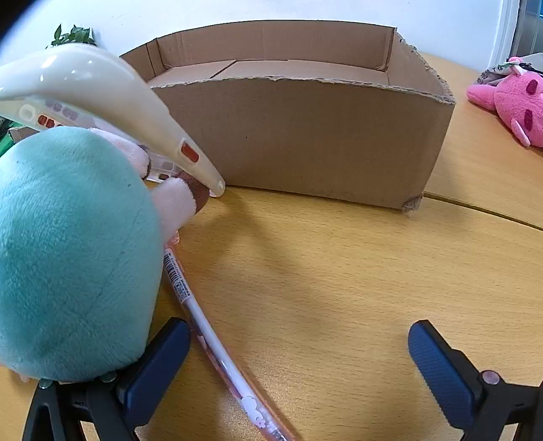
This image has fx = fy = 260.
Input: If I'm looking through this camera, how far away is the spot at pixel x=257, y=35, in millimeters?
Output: Approximately 344 mm
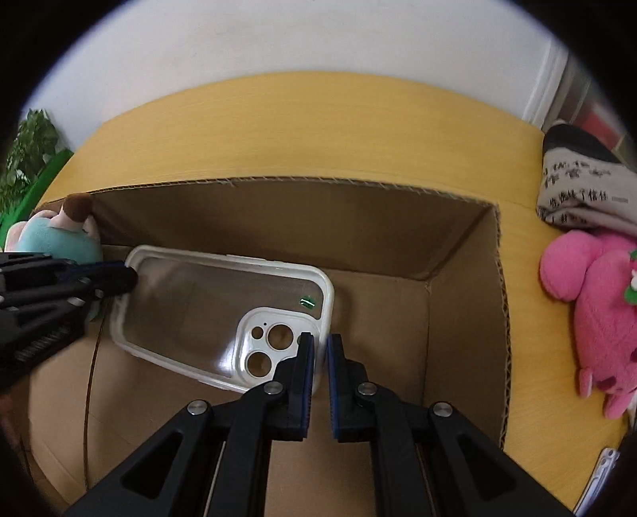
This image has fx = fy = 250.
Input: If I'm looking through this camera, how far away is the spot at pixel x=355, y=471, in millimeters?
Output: Approximately 101 mm
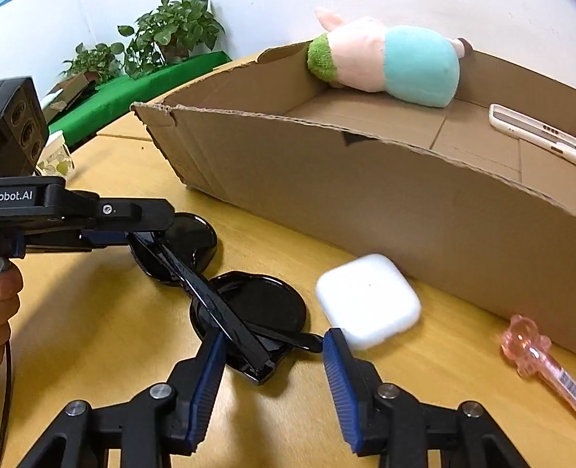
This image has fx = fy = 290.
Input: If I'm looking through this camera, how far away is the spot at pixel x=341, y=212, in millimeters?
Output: Approximately 140 mm
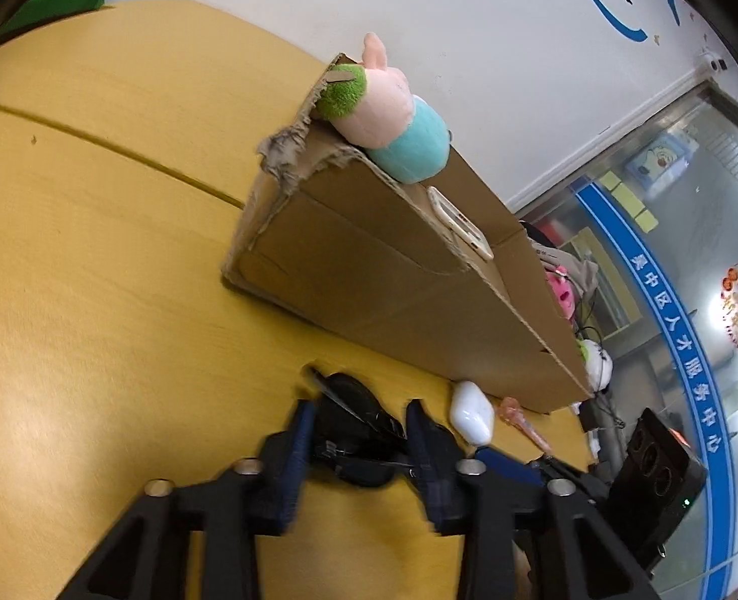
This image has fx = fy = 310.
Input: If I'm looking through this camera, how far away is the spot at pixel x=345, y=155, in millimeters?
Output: Approximately 74 mm
